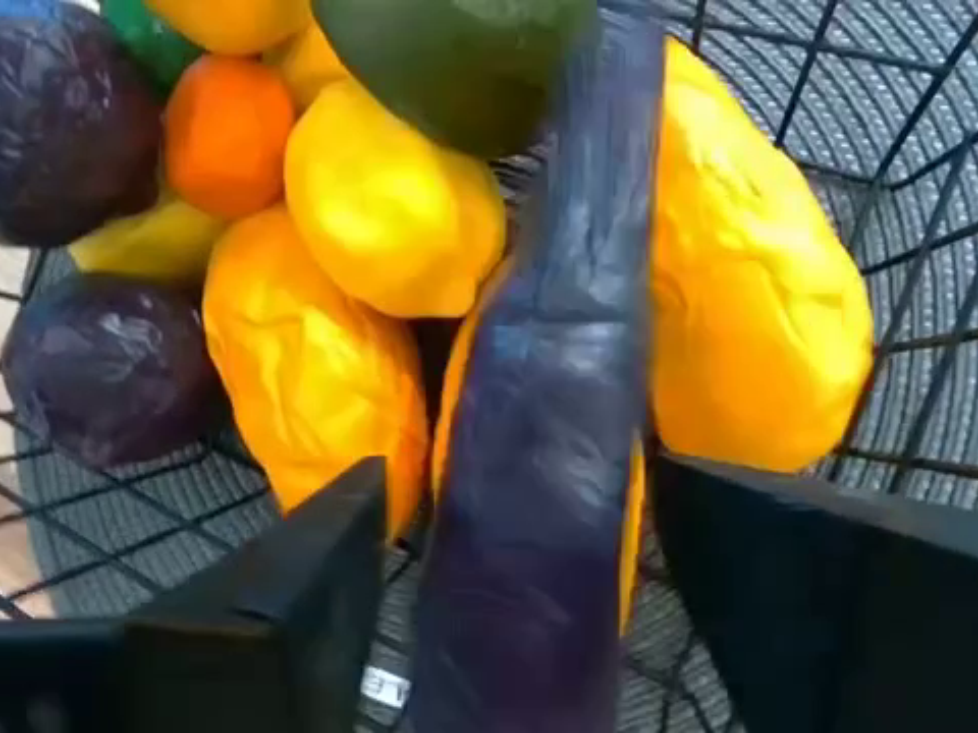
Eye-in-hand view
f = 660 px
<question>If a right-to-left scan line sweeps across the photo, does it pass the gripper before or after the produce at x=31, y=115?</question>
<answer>before</answer>
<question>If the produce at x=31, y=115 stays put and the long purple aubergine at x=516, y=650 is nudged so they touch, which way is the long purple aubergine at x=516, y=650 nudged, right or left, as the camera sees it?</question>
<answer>left</answer>
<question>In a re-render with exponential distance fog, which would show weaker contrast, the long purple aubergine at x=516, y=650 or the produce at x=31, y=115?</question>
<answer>the produce</answer>
